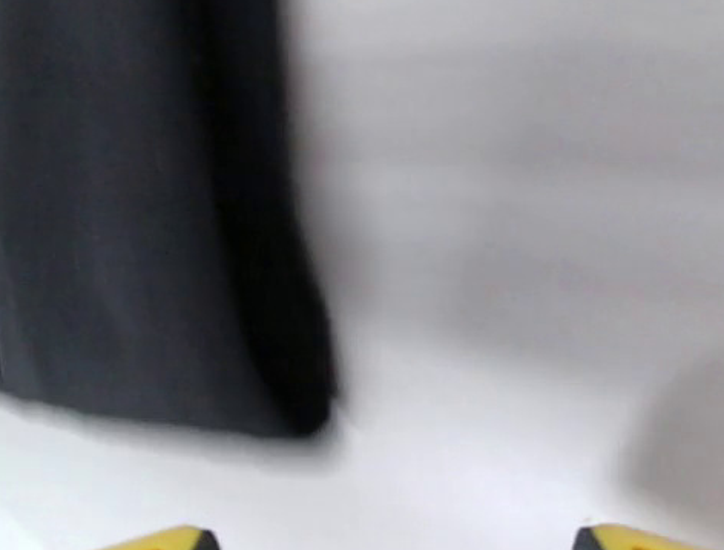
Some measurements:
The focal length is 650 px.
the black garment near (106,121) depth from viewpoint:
4.8 inches.
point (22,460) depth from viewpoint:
8.9 inches.
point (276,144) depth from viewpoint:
4.9 inches.
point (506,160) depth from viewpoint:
4.1 inches.
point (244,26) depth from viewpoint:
4.7 inches.
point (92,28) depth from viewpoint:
4.7 inches.
